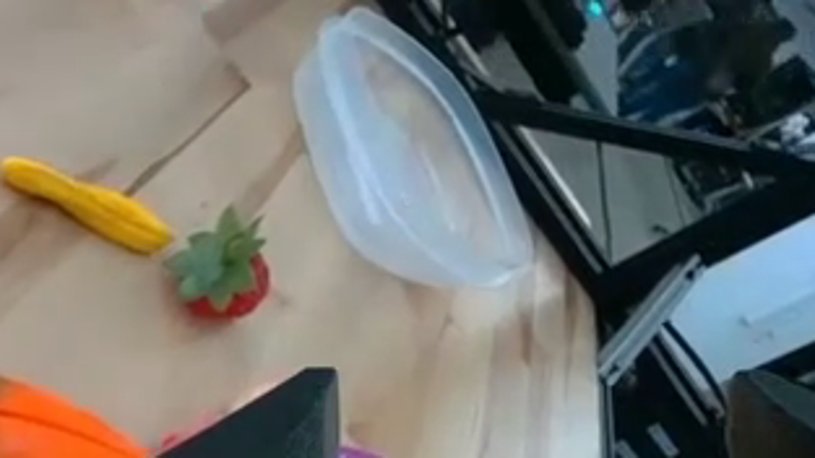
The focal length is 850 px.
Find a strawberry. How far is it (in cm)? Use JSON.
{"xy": [220, 271], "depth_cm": 31.5}
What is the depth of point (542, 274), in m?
0.722
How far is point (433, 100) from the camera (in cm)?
57.6
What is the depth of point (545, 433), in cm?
56.9
